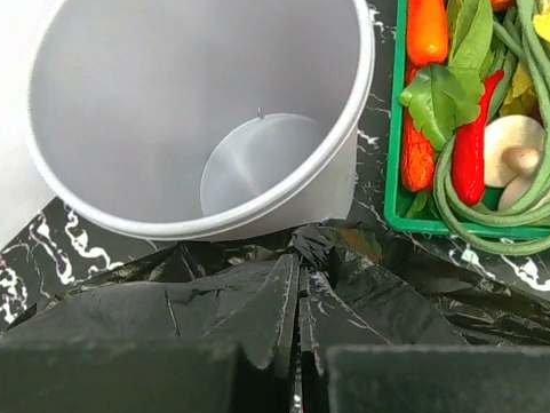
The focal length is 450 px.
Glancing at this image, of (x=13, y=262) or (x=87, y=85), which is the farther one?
(x=13, y=262)

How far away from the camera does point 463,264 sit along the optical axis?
0.475 m

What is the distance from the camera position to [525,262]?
46.0 cm

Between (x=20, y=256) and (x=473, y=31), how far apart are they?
0.621 m

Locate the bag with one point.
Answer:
(451, 292)

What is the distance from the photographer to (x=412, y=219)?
0.467 metres

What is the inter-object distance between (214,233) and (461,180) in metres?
0.291

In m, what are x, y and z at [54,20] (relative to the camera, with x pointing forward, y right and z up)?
(0.335, -0.162, 0.137)

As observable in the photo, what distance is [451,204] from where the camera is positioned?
0.443 m

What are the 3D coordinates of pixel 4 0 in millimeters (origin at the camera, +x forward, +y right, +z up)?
(417, -246, 188)

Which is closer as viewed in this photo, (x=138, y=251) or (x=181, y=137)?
(x=181, y=137)

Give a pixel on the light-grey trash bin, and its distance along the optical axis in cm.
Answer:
(199, 85), 48.3 cm

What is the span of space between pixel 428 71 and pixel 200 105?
257mm

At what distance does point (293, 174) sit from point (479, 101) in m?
0.286

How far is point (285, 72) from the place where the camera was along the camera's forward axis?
1.598 ft

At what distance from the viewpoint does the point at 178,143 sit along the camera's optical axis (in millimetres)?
510

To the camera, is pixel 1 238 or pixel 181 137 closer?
pixel 181 137

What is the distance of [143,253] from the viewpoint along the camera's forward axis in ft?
1.854

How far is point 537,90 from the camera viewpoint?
41.9 cm
